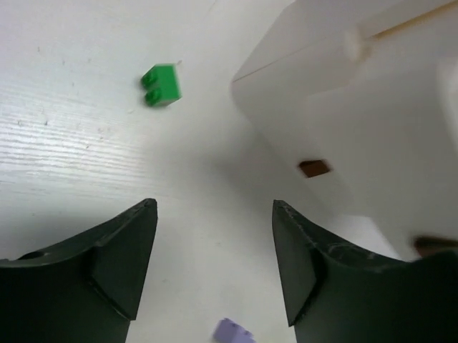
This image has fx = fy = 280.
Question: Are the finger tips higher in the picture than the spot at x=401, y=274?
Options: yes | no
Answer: yes

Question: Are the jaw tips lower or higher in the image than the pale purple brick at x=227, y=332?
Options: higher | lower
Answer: higher

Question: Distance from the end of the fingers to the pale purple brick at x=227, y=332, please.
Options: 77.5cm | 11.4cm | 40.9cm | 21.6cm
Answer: 21.6cm

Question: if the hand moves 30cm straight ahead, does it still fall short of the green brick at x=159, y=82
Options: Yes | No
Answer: No

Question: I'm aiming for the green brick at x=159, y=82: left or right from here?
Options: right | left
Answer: left

